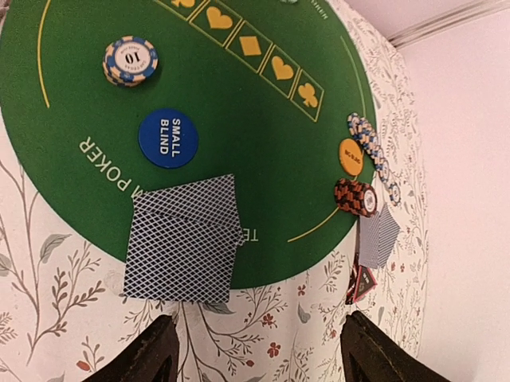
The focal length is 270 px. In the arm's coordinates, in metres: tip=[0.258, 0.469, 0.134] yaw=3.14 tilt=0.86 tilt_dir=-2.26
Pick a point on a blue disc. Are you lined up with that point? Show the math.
Blue disc: at (167, 135)
Going straight down, the gripper lands at: (166, 286)
Offset right in the image ≈ -0.004 m
Offset up in the image ≈ 0.113 m
Image right, in the arm's axes = (cos(yaw), sin(yaw)) = (cos(3.14), sin(3.14)) = (-1.000, 0.002)
Image up, in the arm's axes = (-sin(yaw), cos(yaw)) = (-0.002, -1.000)
Move = offset right × image right + offset up × image up = -0.004 × (-1.000, 0.002) + 0.113 × (-0.002, -1.000) = (0.004, -0.113) m
Target = tip + move = (0.258, 0.469) + (0.004, -0.113) = (0.262, 0.356) m
Length of the move = √(0.004² + (-0.113)²) = 0.113 m
Lined up (within 0.02 m)? 0.113 ≥ 0.02, so no
